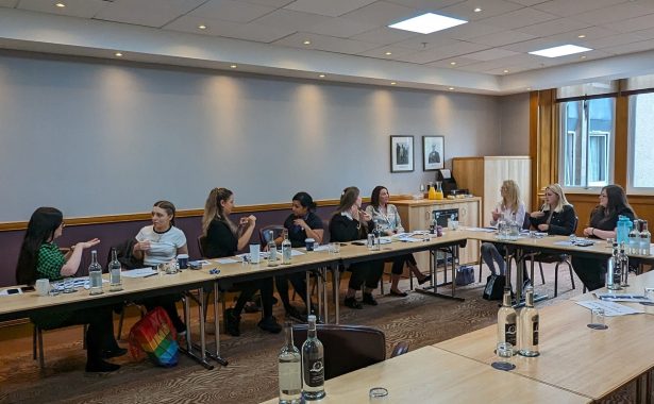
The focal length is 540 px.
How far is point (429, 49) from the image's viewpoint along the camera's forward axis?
638 centimetres

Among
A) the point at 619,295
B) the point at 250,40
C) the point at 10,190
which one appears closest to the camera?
the point at 619,295

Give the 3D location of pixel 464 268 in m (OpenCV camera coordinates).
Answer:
(1.67, 0.81, 6.59)

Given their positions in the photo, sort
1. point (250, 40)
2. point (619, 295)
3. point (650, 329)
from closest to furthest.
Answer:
point (650, 329)
point (619, 295)
point (250, 40)

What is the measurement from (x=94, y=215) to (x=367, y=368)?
13.8 feet

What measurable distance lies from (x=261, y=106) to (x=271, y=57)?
647mm

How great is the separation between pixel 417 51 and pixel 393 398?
17.6 ft

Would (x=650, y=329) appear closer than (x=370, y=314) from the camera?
Yes

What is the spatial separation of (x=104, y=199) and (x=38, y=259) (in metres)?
1.79

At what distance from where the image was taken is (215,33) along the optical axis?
5438 millimetres

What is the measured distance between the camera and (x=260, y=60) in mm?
5945

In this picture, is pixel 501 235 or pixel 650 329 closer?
pixel 650 329

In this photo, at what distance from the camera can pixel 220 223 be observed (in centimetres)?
484

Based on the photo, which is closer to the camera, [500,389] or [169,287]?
[500,389]

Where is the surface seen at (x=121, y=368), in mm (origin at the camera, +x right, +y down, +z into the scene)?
(-1545, 1253, 4074)

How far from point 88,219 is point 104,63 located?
5.13ft

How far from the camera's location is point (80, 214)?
533 centimetres

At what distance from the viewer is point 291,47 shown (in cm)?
612

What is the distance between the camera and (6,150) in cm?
491

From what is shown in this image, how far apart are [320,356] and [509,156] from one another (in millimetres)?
7465

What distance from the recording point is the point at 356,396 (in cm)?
179

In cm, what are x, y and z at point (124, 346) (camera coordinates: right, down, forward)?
(-174, 124, 465)

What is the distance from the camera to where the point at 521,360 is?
2094mm
